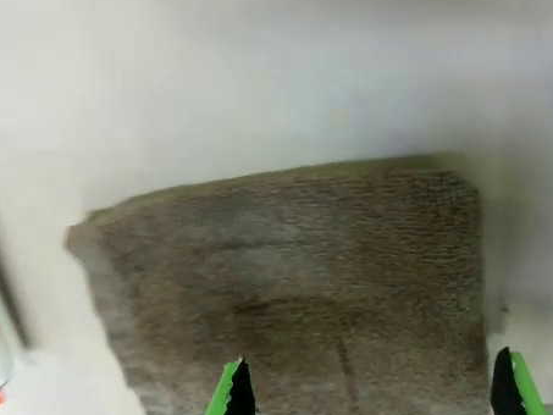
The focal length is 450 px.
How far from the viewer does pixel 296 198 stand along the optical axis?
14.3 cm

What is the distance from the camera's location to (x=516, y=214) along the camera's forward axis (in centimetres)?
12.9

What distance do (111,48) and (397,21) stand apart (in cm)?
10.3

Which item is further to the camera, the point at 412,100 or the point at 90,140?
the point at 90,140

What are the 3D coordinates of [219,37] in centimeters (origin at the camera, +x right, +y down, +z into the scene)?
(-1.9, -5.7, 14.2)

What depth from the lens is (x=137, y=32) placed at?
0.493 feet

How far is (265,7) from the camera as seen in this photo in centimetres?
13.5

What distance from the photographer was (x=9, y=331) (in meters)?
0.21

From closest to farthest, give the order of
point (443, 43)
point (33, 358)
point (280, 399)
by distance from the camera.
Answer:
1. point (443, 43)
2. point (280, 399)
3. point (33, 358)

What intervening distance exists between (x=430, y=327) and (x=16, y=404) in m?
0.29

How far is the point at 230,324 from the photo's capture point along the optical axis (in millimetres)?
165

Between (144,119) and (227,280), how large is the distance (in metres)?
0.07

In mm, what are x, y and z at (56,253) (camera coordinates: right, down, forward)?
(-106, 21, 196)

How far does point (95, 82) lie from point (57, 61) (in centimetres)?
2.3

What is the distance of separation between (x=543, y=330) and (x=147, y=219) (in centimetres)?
15.2

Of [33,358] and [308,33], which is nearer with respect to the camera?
[308,33]

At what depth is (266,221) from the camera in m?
0.15

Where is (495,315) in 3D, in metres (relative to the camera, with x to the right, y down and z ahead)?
(0.077, 0.037, 0.140)

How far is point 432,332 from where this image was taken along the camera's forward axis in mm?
142

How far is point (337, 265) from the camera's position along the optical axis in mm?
145

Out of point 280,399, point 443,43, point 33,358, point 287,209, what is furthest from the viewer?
point 33,358

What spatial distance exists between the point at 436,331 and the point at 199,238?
8.9cm

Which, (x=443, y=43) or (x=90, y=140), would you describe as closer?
(x=443, y=43)
